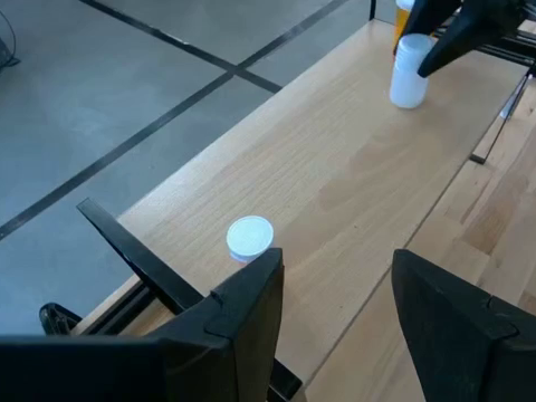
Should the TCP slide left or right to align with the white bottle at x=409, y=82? Right.
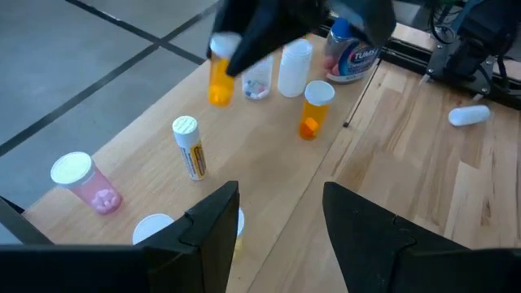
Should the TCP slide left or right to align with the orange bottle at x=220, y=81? Left.
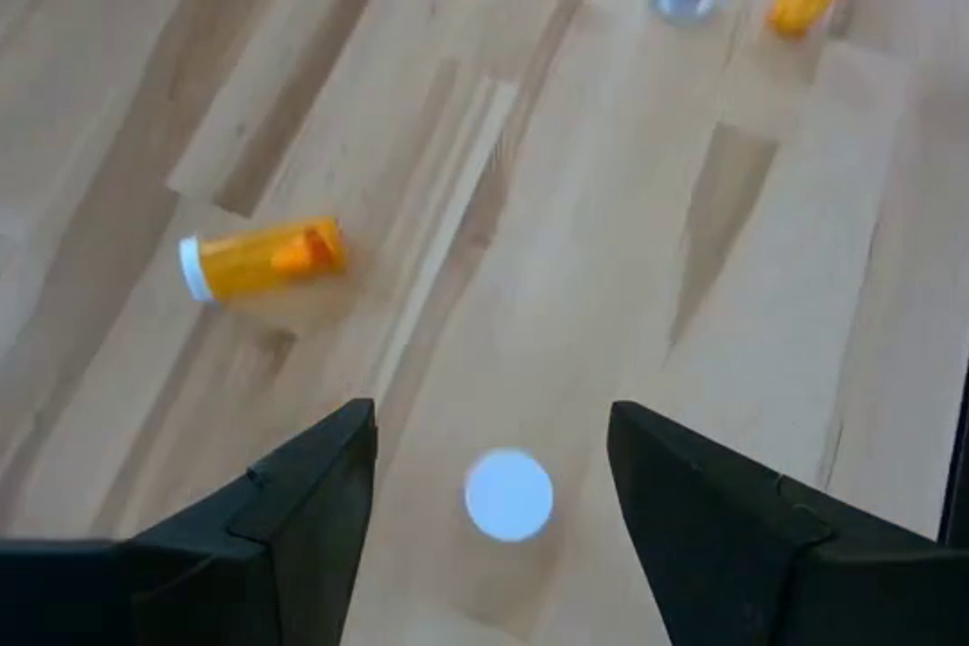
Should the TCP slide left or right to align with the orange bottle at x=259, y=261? Left.
